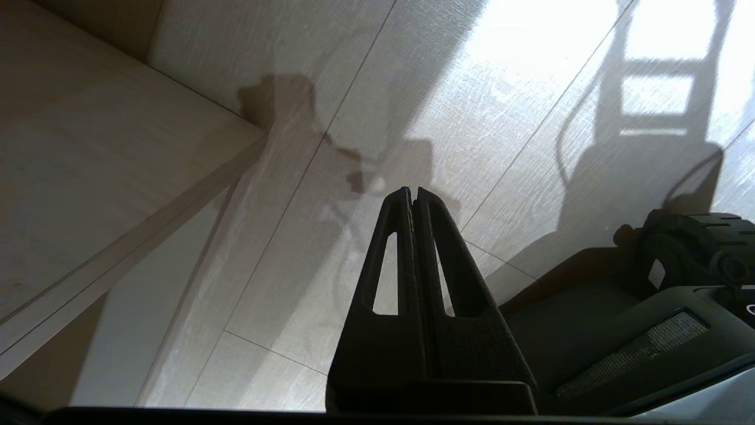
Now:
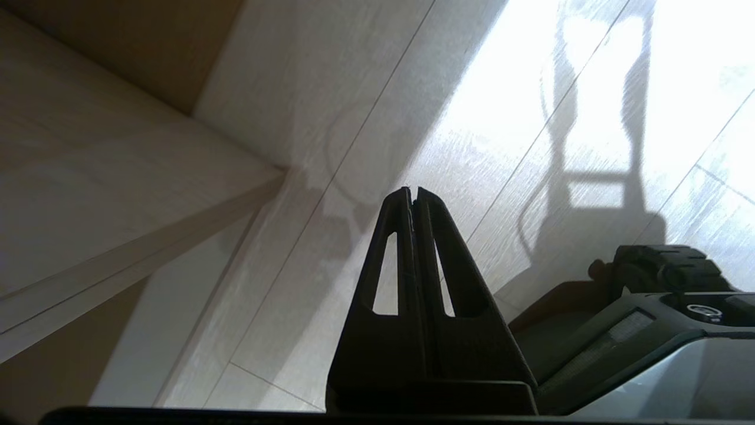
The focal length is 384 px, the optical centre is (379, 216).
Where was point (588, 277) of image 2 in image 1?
[613, 244]
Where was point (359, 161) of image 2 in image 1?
[355, 115]
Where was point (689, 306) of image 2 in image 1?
[748, 306]
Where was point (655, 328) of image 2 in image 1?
[709, 340]
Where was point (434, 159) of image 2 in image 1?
[445, 111]
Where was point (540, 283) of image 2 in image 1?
[559, 250]
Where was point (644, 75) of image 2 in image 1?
out of view
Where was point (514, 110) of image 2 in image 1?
[545, 49]
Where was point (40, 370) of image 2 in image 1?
hidden
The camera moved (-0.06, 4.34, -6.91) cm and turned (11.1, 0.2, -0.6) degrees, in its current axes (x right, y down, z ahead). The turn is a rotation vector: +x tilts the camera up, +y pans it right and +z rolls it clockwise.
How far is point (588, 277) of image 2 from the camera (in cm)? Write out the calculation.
Match in image 1: (613, 244)
Lens distortion: small
Corrected for the turn = (613, 244) rotated by (-11.1, -0.2, 0.6) degrees = (618, 323)
Shift in y = 323 - 277 = 46 px
Pixels from centre = 323 - 216 = 107 px
Depth = (focal length * move down - pixels from centre * move ahead) / shift = (384 * 4.34 - 107 * (-6.91)) / 46 = (1666.56 - (-739.37)) / 46 = 2405.93 / 46 = 52.3 cm
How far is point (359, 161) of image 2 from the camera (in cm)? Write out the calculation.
Match in image 1: (355, 115)
Lens distortion: small
Corrected for the turn = (355, 115) rotated by (-11.1, -0.2, 0.6) degrees = (355, 191)
Shift in y = 191 - 161 = 30 px
Pixels from centre = 191 - 216 = -25 px
Depth = (focal length * move down - pixels from centre * move ahead) / shift = (384 * 4.34 - (-25) * (-6.91)) / 30 = (1666.56 - 172.75) / 30 = 1493.81 / 30 = 49.8 cm
